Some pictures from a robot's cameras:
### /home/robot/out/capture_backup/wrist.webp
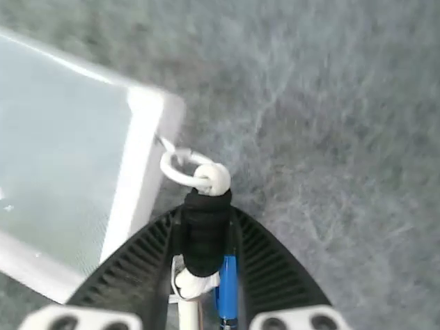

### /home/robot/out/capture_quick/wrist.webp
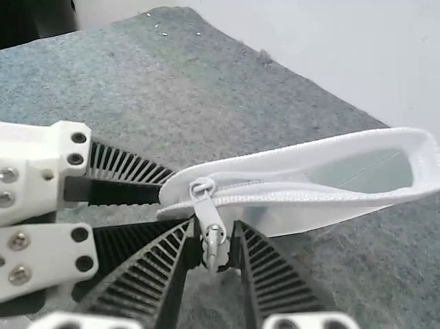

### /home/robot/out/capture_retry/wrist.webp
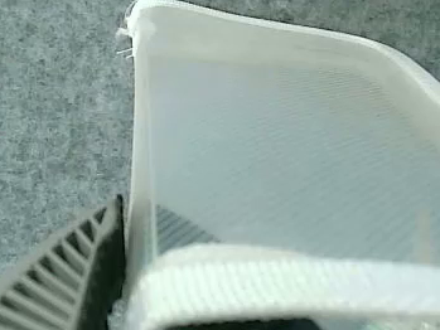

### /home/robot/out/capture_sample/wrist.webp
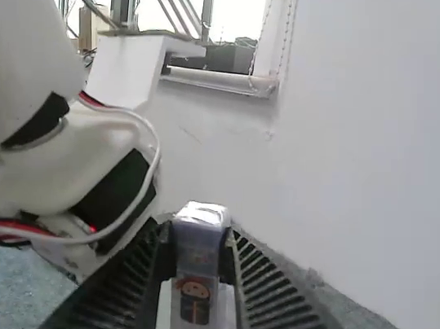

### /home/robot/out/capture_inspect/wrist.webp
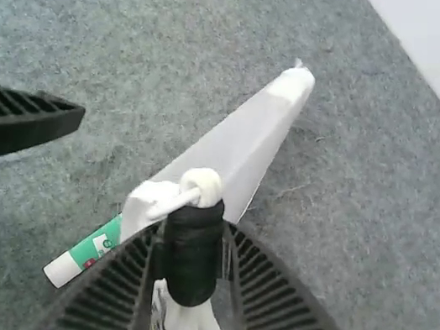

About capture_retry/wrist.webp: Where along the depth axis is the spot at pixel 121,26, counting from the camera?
Around 26.9 centimetres

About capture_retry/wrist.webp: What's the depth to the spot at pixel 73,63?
Around 26.7 centimetres

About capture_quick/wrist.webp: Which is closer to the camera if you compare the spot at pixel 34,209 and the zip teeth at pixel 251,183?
The spot at pixel 34,209

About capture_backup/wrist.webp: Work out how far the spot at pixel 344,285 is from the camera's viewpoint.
Around 18.6 centimetres

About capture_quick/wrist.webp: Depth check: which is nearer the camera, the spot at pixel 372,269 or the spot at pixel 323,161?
The spot at pixel 323,161

